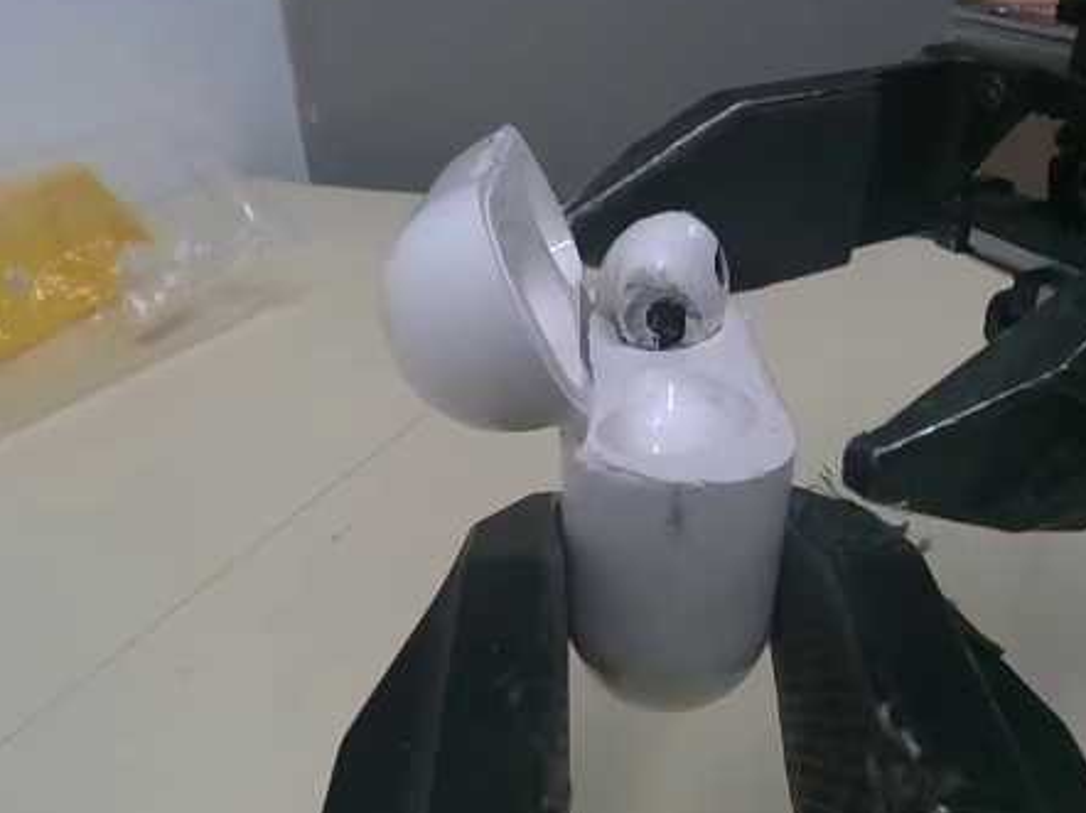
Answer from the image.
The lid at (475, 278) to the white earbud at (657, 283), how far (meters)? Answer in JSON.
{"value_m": 0.017}
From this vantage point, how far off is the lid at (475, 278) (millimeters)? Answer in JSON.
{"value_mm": 77}
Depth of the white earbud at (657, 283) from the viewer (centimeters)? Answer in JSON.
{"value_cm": 8.4}
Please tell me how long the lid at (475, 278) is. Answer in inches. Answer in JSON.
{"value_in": 1.1}
